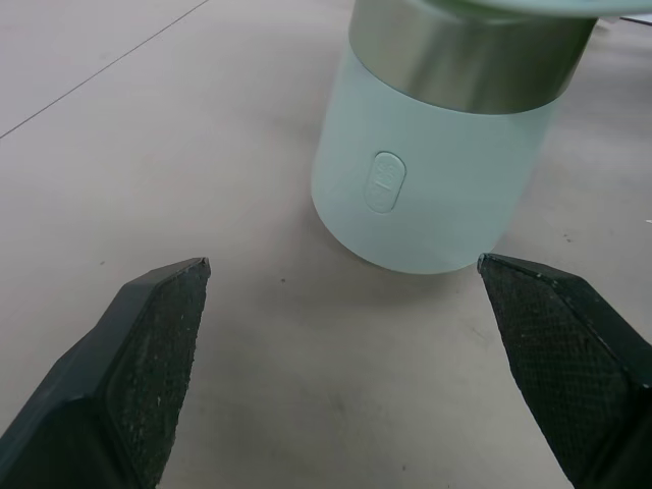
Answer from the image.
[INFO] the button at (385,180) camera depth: 12 centimetres
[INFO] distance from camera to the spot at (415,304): 14 centimetres
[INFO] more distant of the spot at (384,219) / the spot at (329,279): The spot at (329,279)
